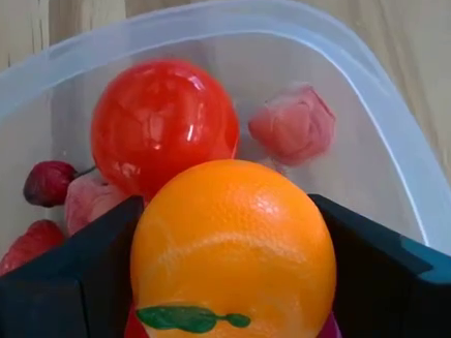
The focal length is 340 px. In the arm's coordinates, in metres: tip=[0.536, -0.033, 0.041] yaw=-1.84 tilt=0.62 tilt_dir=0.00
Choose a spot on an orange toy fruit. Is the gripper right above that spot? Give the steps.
Orange toy fruit: pixel (233, 245)
Going straight down, the gripper lands at: (229, 211)
Offset right in the image ≈ 0.005 m
Offset up in the image ≈ -0.009 m
Image right, in the arm's axes = (cos(yaw), sin(yaw)) = (cos(-1.84), sin(-1.84)) = (-0.266, -0.964)
Image up, in the arm's axes = (-sin(yaw), cos(yaw)) = (0.964, -0.266)
Move = offset right * image right + offset up * image up = 0.005 * (-0.266, -0.964) + (-0.009) * (0.964, -0.266) = (-0.010, -0.002) m
Target = tip + move = (0.536, -0.033) + (-0.010, -0.002) = (0.526, -0.035) m
Distance to move = sqrt((-0.010)^2 + (-0.002)^2) = 0.010 m
Lined up (within 0.02 m)? 0.010 < 0.02, so yes
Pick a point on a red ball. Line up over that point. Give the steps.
Red ball: pixel (162, 121)
Going straight down, the gripper lands at: (229, 211)
Offset right in the image ≈ -0.018 m
Offset up in the image ≈ 0.026 m
Image right, in the arm's axes = (cos(yaw), sin(yaw)) = (cos(-1.84), sin(-1.84)) = (-0.266, -0.964)
Image up, in the arm's axes = (-sin(yaw), cos(yaw)) = (0.964, -0.266)
Move = offset right * image right + offset up * image up = -0.018 * (-0.266, -0.964) + 0.026 * (0.964, -0.266) = (0.030, 0.010) m
Target = tip + move = (0.536, -0.033) + (0.030, 0.010) = (0.566, -0.023) m
Distance to move = sqrt(0.030^2 + 0.010^2) = 0.032 m
Already lined up (within 0.02 m)? 0.032 >= 0.02, so no
